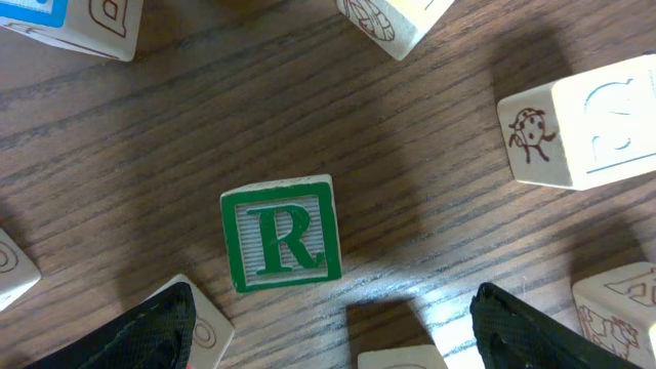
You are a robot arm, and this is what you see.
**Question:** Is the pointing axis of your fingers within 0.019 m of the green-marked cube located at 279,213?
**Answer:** no

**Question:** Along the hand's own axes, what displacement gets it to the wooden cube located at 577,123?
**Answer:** right: 0.066 m, up: 0.049 m, forward: 0.014 m

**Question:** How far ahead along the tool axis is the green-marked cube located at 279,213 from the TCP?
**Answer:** 0.005 m

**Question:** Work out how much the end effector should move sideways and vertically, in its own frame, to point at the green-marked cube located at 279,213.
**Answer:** left: 0.013 m, up: 0.026 m

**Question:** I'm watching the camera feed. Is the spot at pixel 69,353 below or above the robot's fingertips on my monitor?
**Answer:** below

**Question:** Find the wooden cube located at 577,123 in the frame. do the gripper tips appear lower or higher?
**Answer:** lower

